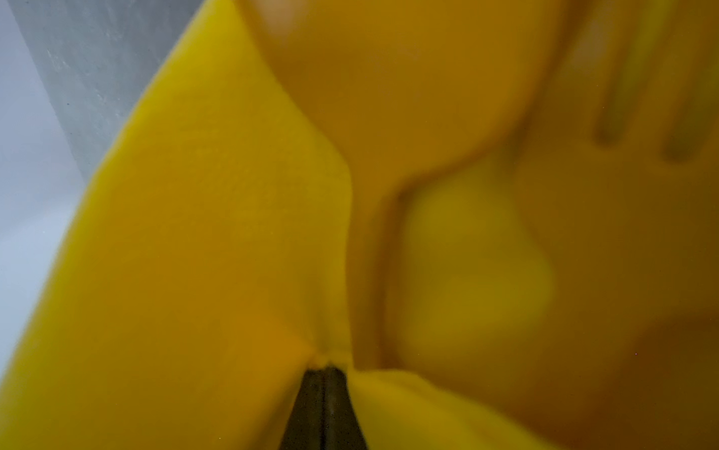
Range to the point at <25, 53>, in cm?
34 centimeters
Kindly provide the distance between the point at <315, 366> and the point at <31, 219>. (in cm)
58 centimeters
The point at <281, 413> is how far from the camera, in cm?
8 centimeters
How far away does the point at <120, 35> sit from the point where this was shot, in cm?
11 centimeters
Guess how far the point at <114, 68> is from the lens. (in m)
0.13 meters
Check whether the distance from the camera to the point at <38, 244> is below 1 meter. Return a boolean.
true
